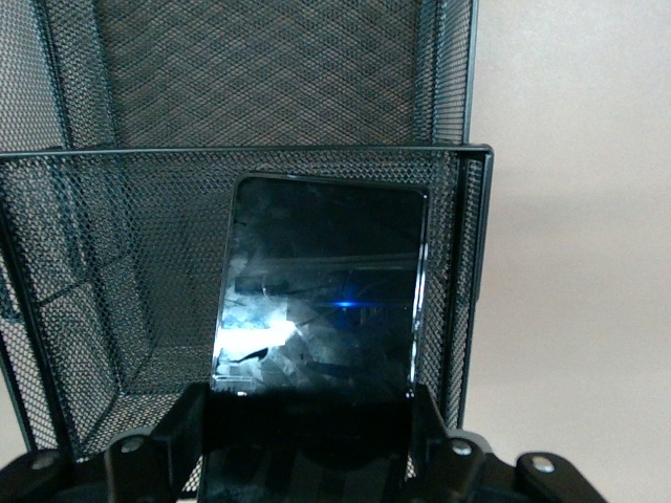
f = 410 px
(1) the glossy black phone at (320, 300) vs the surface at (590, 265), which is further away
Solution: The farther one is the surface at (590, 265).
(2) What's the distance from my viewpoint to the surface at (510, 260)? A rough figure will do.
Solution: Its depth is about 15 inches.
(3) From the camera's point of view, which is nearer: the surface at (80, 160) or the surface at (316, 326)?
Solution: The surface at (316, 326) is closer to the camera.
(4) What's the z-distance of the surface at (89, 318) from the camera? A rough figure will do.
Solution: Looks like 11 inches.
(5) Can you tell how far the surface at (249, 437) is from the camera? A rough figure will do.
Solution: Roughly 6 inches.
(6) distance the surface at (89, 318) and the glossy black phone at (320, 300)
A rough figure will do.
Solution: Roughly 8 inches in a straight line.
